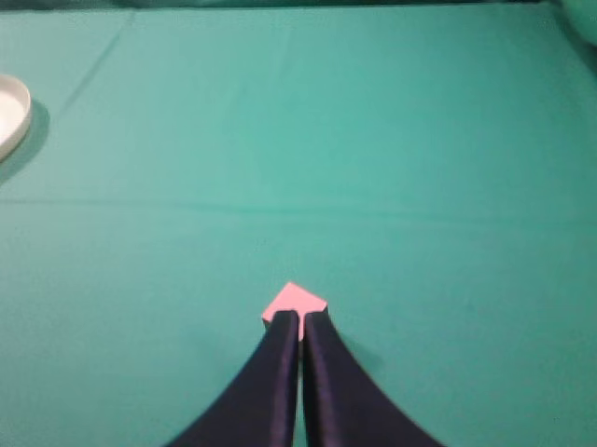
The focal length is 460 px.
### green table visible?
Yes.

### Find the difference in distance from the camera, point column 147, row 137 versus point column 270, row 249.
In this image, point column 147, row 137 is behind point column 270, row 249 by roughly 2.5 in.

